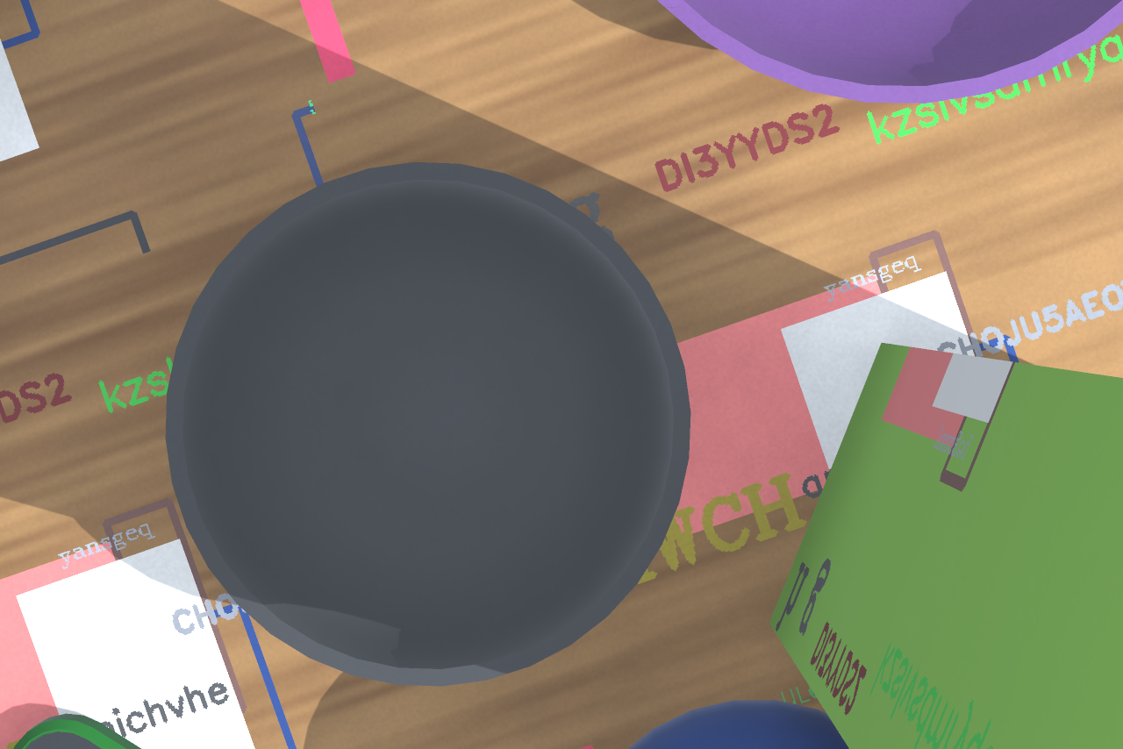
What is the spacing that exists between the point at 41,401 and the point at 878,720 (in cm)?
18.4

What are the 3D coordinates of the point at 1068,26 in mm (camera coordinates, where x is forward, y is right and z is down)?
(349, 89, -61)

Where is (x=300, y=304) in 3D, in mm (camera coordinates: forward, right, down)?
(364, -48, -13)

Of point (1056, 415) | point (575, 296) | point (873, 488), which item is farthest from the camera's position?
point (575, 296)

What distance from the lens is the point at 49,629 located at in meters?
0.38

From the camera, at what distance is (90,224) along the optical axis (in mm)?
374

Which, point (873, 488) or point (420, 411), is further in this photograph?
point (420, 411)

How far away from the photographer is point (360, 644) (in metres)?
0.35

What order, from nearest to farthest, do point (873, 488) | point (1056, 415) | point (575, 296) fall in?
point (1056, 415) < point (873, 488) < point (575, 296)

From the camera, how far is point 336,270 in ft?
1.19

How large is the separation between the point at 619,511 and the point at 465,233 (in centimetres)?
5.8

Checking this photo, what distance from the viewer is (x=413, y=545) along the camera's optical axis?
37.1 cm

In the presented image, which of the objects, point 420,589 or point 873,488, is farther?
point 420,589

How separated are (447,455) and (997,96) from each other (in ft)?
0.40

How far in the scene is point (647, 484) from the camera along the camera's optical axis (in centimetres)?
35.4

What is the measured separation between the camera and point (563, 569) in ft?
1.19

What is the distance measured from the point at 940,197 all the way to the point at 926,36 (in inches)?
1.26

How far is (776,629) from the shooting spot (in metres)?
0.37

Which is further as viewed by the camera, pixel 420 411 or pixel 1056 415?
pixel 420 411

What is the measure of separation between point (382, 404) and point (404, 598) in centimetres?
3.6

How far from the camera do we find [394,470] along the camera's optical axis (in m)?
0.37

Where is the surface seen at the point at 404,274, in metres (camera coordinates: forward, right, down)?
(0.368, -0.029, -0.018)

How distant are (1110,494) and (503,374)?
182mm
